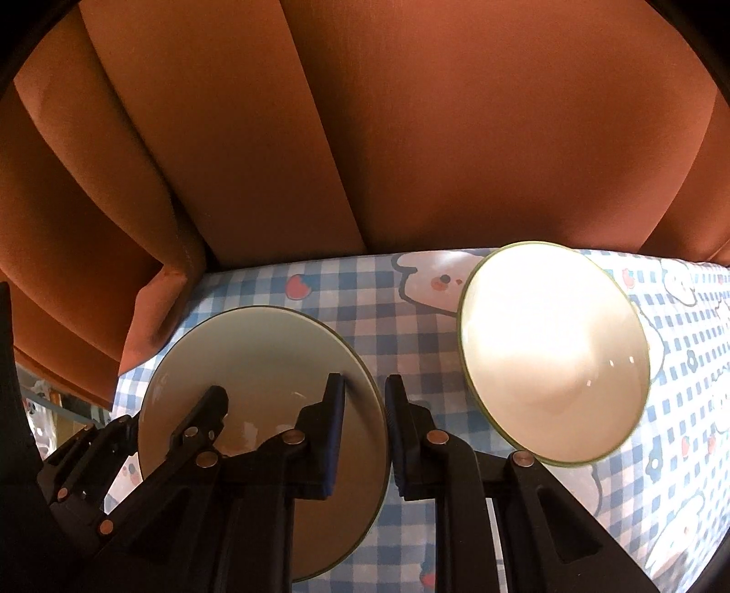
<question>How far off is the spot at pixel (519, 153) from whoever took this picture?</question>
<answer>14.2 centimeters</answer>
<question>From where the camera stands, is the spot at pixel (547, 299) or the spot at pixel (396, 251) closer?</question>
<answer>The spot at pixel (547, 299)</answer>
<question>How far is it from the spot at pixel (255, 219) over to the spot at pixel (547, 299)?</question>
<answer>20.2 centimeters</answer>
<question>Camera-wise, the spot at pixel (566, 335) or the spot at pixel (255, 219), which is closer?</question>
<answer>The spot at pixel (566, 335)</answer>
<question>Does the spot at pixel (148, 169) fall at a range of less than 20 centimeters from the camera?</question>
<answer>Yes</answer>
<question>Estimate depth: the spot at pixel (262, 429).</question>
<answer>13.7 centimeters</answer>
